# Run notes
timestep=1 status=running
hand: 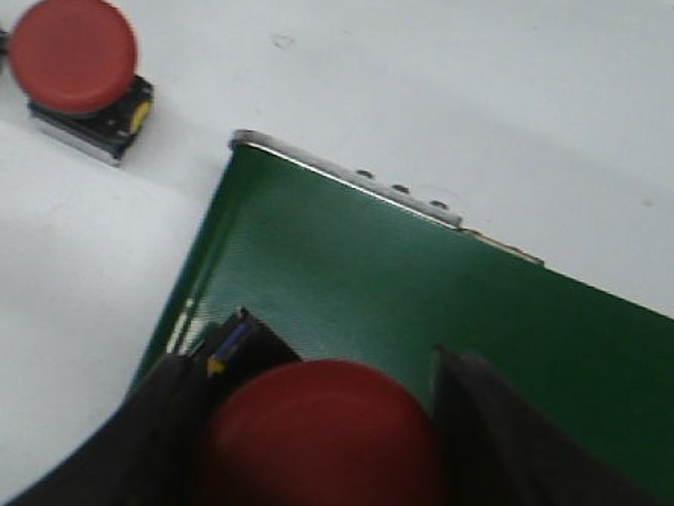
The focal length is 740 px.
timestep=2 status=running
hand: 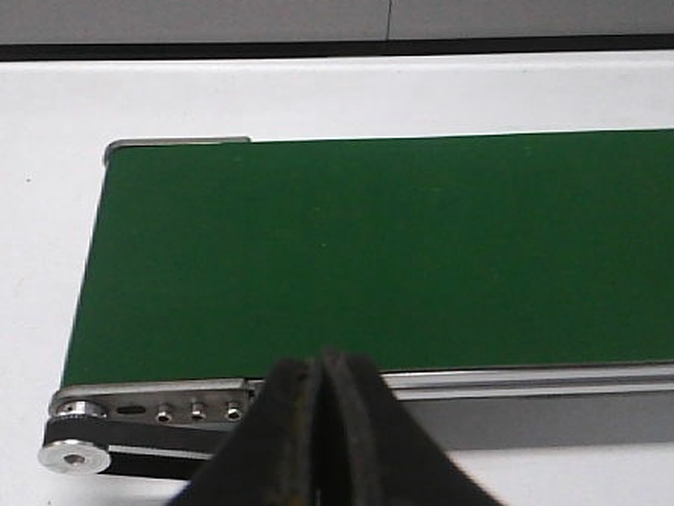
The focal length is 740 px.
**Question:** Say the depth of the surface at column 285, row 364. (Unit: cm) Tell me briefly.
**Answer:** Close to 10.9 cm.

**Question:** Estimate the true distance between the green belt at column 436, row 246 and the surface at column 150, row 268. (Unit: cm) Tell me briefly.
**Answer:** They're about 13.7 cm apart.

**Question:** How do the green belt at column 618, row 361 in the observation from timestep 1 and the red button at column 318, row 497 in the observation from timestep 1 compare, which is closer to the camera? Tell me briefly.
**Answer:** Pretty sure it's the red button.

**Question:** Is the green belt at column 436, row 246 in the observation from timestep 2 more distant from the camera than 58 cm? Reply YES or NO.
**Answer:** NO

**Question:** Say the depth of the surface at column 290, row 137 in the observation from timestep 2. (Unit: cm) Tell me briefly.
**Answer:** Depth: 51.8 cm.

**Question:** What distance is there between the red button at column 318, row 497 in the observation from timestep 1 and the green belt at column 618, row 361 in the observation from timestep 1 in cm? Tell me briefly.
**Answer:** About 18.2 cm.

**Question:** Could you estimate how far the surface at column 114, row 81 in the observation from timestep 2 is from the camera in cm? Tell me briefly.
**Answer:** Around 55.3 cm.

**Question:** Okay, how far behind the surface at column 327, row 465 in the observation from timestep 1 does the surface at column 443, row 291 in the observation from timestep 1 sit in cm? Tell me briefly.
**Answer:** Close to 14.3 cm.

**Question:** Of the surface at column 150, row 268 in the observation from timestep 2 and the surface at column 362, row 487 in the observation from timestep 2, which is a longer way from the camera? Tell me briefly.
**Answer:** The farther one is the surface at column 150, row 268 in the observation from timestep 2.

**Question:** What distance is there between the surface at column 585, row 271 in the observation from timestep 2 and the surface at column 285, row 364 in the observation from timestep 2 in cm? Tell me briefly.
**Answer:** 27.5 cm or so.

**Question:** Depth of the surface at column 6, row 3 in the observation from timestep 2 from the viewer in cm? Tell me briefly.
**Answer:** 53.3 cm.

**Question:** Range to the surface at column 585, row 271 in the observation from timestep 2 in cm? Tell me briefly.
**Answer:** The depth is 35.4 cm.

